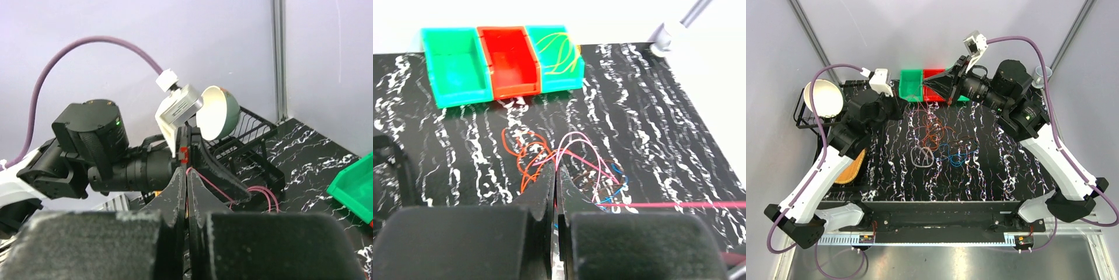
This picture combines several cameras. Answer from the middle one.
Q: Depth estimate for point (404, 61), please. (Unit: metres) Digits only.
A: 0.547
Q: How far is point (479, 31) from where the picture was taken (metres)? Digits only.
A: 0.546
Q: What's the distance to point (419, 77) from the camera position (metres)? Digits only.
A: 0.540
Q: Next, the distance between point (404, 61) and point (607, 67). (Unit: metres) Digits only.
A: 0.562
Q: At what distance from the camera does point (535, 89) appear (metres)? Digits only.
A: 0.572
Q: Please tell me whether point (446, 60) or point (607, 67) is farther from the camera.
A: point (607, 67)
Q: Let me know the depth of point (623, 181). (Unit: metres) Digits only.
A: 0.571
Q: Report the point-to-point distance between point (479, 31) and point (535, 89). (Unit: metres) Digits only.
A: 0.190
